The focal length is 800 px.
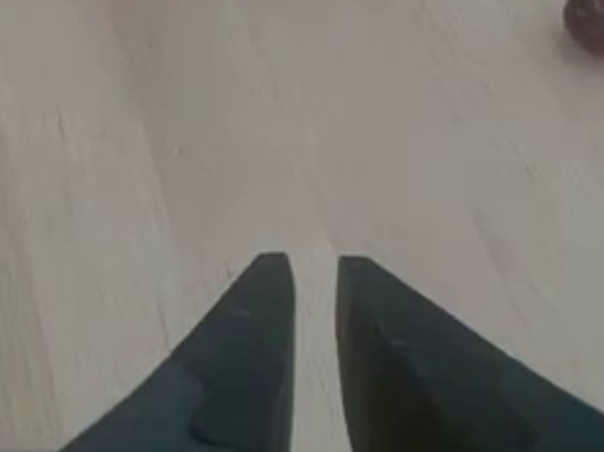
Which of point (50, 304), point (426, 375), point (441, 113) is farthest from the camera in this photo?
point (441, 113)

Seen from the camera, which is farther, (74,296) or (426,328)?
(74,296)

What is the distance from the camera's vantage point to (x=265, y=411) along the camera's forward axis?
0.066 meters

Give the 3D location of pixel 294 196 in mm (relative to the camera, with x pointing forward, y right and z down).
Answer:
(266, -3, -10)

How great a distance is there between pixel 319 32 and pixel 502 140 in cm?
7.7

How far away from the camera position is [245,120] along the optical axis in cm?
27.8

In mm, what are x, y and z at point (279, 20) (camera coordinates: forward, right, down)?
(297, -9, -77)

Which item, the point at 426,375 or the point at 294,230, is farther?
the point at 294,230

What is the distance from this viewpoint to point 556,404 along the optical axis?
0.068m

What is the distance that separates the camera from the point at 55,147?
271 millimetres

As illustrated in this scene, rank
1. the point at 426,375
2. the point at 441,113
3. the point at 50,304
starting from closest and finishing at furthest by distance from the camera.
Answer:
1. the point at 426,375
2. the point at 50,304
3. the point at 441,113

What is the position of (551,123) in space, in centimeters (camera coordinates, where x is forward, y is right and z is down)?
(28.1, 8.6, -3.6)

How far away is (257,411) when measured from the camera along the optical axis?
65 mm

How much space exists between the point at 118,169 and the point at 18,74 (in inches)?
2.23

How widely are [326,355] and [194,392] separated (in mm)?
179

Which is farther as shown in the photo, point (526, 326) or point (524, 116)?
point (524, 116)

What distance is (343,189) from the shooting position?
268 millimetres

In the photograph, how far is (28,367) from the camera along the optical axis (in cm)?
24.0

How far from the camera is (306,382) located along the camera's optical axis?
0.241 m

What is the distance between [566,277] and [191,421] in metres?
0.215

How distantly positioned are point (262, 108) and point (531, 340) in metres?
0.117

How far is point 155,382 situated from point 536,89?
0.246 m

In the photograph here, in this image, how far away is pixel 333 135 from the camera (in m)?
0.277
